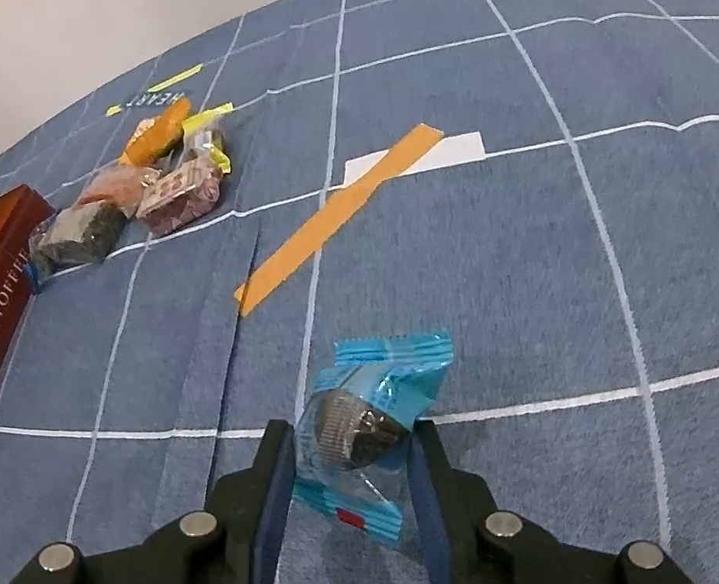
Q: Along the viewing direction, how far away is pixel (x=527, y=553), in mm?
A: 67
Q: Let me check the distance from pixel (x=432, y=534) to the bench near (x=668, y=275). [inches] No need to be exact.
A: 5
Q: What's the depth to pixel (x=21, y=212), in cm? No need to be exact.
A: 31
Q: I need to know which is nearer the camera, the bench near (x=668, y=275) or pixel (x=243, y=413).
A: bench near (x=668, y=275)
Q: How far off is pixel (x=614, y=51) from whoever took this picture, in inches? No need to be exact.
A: 9
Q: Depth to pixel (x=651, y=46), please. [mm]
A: 230
